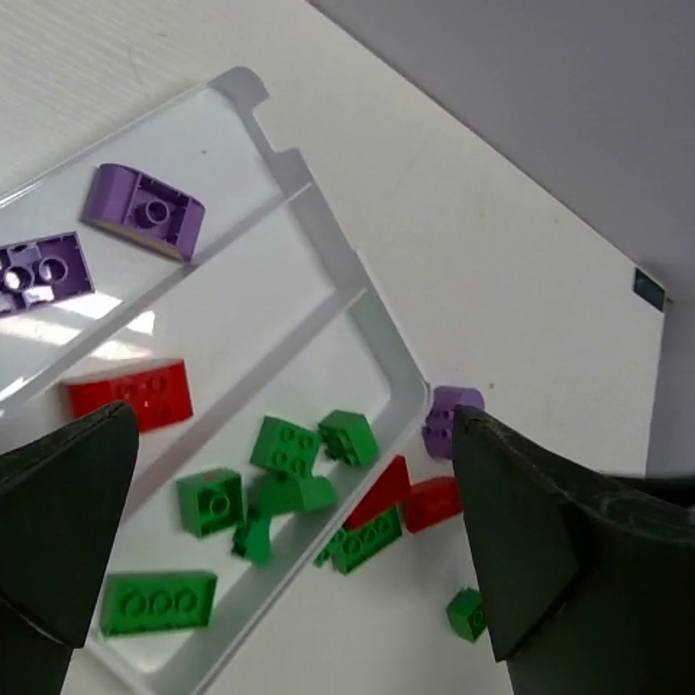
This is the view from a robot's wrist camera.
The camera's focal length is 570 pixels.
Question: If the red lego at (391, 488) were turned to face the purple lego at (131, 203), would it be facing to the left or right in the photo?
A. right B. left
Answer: B

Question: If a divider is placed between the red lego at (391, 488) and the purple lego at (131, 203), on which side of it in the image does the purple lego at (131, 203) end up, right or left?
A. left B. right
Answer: A

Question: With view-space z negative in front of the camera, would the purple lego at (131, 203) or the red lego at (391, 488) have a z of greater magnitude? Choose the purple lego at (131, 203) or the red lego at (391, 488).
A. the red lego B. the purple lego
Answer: A

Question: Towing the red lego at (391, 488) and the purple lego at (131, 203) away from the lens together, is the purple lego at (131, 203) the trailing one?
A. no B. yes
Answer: B

